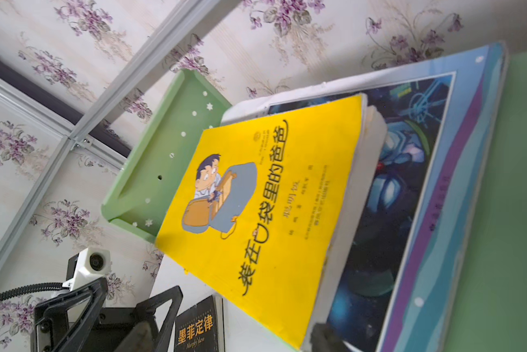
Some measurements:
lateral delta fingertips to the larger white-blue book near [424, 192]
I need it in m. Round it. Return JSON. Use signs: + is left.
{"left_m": -0.11}
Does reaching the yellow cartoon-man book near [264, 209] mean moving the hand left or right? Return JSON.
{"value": "right"}
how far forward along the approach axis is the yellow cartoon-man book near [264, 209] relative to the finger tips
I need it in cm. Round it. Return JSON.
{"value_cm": 11}
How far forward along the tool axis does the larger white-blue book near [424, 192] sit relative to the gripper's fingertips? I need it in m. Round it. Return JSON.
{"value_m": 0.07}
